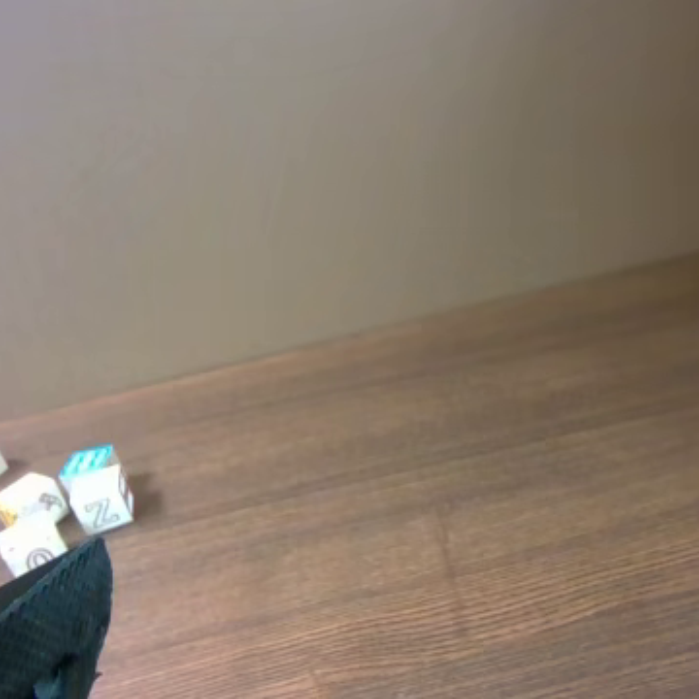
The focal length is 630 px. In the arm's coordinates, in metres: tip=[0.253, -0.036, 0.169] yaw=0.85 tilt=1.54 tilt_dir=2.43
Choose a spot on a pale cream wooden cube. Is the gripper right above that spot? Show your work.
Pale cream wooden cube: at (30, 544)
Spot straight below the gripper: below the picture
Gap right in the picture ~ -0.266 m
Gap up in the picture ~ 0.213 m
Picture right, in the arm's axes = (cos(yaw), sin(yaw)) = (cos(0.85), sin(0.85)) = (0.660, 0.751)
Picture up, in the arm's axes = (-sin(yaw), cos(yaw)) = (-0.751, 0.660)
Move = gap right * picture right + gap up * picture up = -0.266 * (0.660, 0.751) + 0.213 * (-0.751, 0.660) = (-0.336, -0.059) m
New position = tip + move = (0.253, -0.036) + (-0.336, -0.059) = (-0.083, -0.095) m
Distance to move = sqrt((-0.336)**2 + (-0.059)**2) = 0.341 m
Lined up (within 0.02 m)? 0.341 >= 0.02, so no
